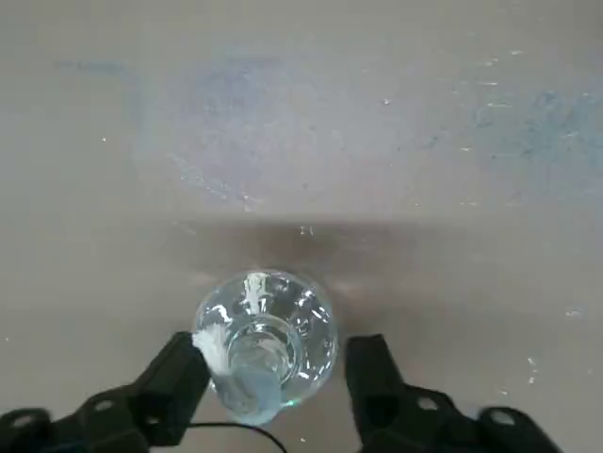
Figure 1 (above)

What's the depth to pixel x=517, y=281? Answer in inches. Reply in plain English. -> Close to 9.2 inches.
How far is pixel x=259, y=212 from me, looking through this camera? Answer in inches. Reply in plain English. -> It's 9.0 inches away.
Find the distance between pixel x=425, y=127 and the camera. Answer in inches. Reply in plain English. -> Pixel x=425, y=127 sits about 8.7 inches away.
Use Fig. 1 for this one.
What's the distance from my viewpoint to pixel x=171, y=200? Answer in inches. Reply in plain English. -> Looks like 9.0 inches.
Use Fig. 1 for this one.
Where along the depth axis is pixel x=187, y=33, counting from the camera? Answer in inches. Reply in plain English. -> Its depth is about 8.5 inches.
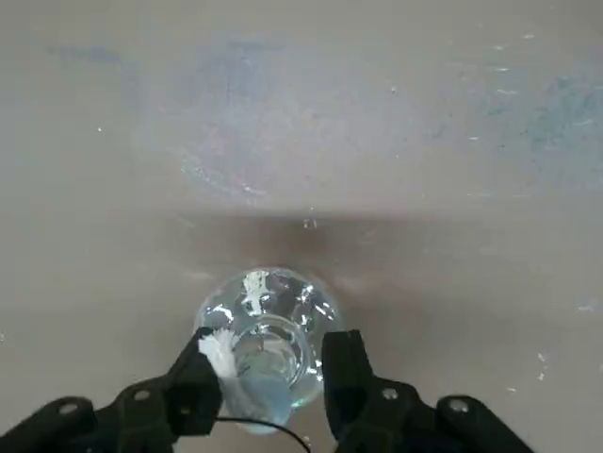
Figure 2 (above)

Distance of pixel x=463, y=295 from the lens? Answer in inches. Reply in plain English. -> Roughly 8.9 inches.
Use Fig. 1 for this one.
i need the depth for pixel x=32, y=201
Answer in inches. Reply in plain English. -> Pixel x=32, y=201 sits about 9.0 inches away.
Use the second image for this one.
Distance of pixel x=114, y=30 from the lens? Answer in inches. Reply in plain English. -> Estimated at 8.2 inches.
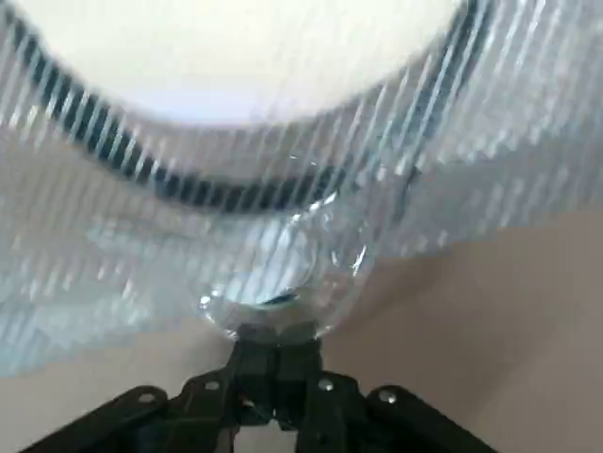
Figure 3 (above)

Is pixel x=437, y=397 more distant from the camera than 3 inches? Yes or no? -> Yes
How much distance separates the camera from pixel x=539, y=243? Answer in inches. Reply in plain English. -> About 7.1 inches.
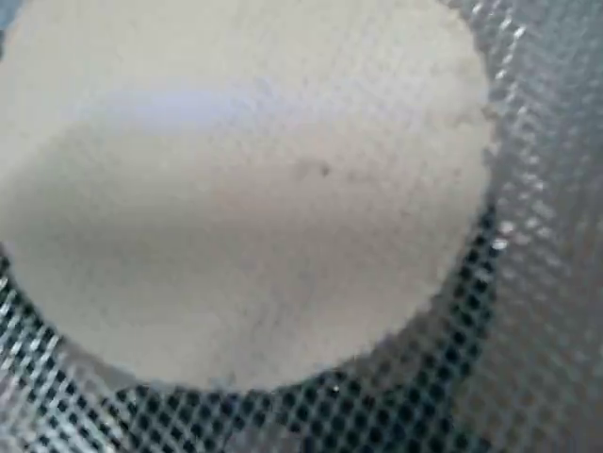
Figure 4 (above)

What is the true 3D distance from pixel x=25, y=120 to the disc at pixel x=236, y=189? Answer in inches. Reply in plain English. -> It comes to 1.6 inches.
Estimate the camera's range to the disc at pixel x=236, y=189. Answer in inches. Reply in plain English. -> 2.3 inches or so.
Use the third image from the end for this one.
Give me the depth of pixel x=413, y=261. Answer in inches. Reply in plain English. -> The depth is 8.8 inches.
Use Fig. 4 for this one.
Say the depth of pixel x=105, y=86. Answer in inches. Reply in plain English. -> Its depth is about 2.5 inches.
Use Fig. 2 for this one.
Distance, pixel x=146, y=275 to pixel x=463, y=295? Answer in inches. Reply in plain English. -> Approximately 7.8 inches.
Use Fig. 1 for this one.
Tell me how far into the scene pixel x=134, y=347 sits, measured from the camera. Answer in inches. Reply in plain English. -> I'd estimate 9.4 inches.
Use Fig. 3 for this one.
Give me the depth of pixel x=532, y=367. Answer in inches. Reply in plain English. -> Around 7.1 inches.
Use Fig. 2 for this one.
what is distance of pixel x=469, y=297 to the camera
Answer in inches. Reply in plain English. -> I'd say 8.9 inches.
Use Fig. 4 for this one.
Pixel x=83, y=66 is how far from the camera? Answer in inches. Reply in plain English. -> Looks like 2.5 inches.
